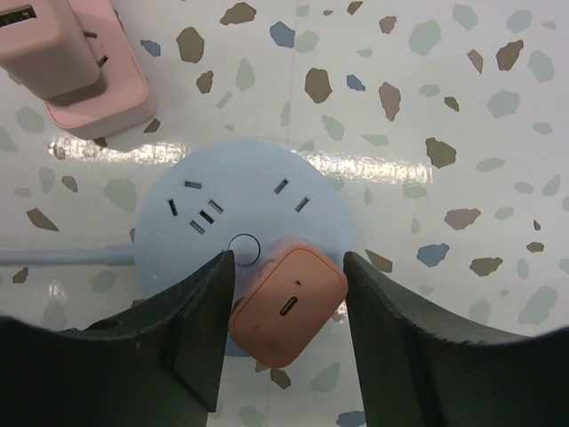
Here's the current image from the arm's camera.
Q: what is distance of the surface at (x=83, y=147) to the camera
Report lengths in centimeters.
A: 18.3 centimeters.
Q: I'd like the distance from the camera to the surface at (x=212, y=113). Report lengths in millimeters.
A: 186 millimeters.
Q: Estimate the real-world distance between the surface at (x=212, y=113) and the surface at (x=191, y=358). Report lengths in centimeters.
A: 13.4 centimeters.
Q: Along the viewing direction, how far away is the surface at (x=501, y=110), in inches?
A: 7.7 inches.
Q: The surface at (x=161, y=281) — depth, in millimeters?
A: 171 millimeters.
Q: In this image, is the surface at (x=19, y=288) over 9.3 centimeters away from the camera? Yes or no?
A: Yes.
